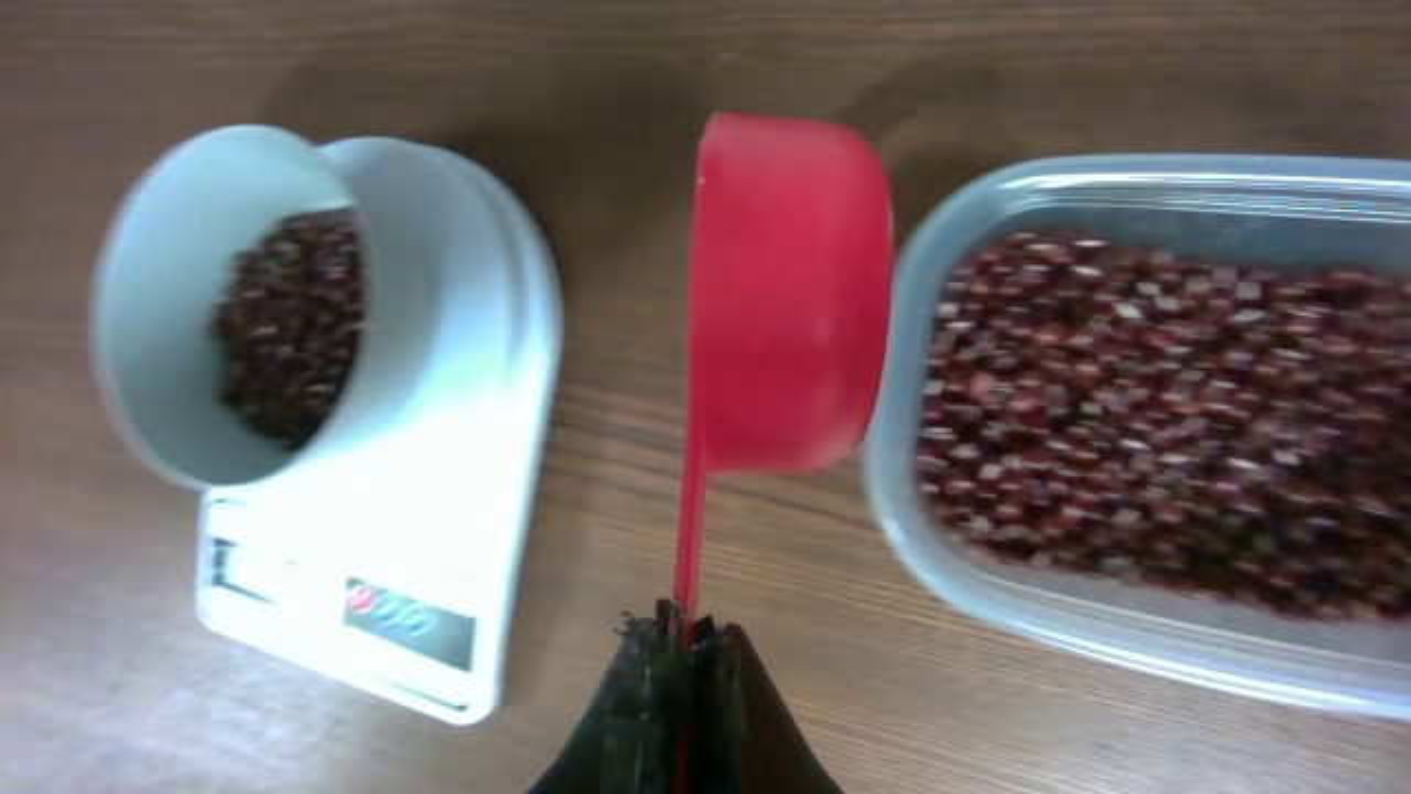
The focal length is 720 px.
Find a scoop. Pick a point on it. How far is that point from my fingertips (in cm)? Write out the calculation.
Where the fingertips would meet: pixel (698, 659), depth ≈ 9.5 cm
Scoop: pixel (790, 234), depth ≈ 9.3 cm
Ahead = object depth - fingertip depth = 9.3 - 9.5 = -0.2 cm
Right of the fingertips ≈ 1.2 cm
Down from the fingertips ≈ -5.6 cm
Total distance = sqrt(ahead^2 + right^2 + down^2) = sqrt((-0.2)^2 + 1.2^2 + (-5.6)^2) = 5.7 cm
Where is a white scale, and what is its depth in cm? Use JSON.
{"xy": [360, 559], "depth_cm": 29.1}
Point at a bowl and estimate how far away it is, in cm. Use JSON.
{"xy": [1290, 212], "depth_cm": 16.6}
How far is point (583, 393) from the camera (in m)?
0.289
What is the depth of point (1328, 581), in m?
0.179
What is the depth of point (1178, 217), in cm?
17.7
